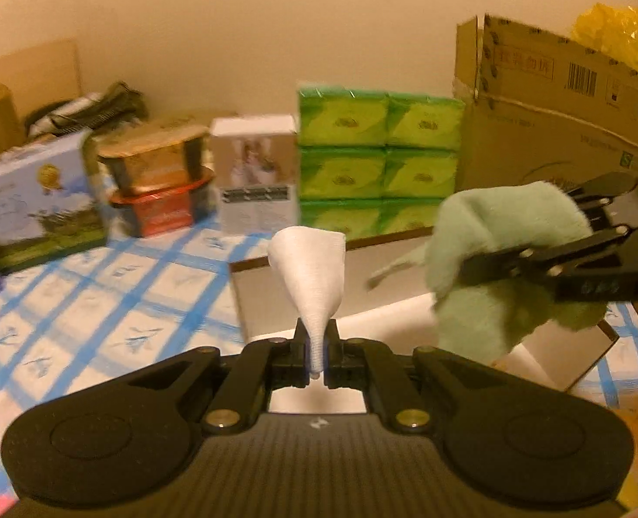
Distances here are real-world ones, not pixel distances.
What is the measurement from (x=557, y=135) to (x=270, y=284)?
1.585ft

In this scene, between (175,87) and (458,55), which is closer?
(458,55)

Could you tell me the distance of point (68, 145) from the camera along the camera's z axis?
40.2 cm

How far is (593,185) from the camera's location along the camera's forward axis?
0.548ft

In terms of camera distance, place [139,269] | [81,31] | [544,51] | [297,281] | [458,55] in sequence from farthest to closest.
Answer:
1. [81,31]
2. [458,55]
3. [139,269]
4. [544,51]
5. [297,281]

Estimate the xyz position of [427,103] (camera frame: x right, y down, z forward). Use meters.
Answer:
(0.163, -0.232, 0.430)

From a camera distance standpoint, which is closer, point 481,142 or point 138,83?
point 481,142

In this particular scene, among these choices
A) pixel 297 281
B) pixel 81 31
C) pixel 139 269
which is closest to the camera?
pixel 297 281

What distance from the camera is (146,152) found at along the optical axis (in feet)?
1.485

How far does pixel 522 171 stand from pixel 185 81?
3.697ft

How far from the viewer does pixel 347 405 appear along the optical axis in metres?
0.310

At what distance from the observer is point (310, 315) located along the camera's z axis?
12.7cm

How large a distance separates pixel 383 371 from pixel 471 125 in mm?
473

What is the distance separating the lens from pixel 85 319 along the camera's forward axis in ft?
1.220

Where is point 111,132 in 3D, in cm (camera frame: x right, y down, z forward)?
(-69.9, -41.7, 86.9)

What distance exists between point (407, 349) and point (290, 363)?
0.301 m

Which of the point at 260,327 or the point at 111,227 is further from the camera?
the point at 111,227

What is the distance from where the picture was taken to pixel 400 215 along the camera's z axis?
0.524 metres

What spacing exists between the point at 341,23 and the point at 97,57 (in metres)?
1.088

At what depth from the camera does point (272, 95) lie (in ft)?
3.250

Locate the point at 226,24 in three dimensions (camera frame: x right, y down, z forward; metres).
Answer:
(-0.316, -0.790, 0.854)

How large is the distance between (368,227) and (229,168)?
242 mm

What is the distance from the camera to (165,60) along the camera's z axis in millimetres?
962
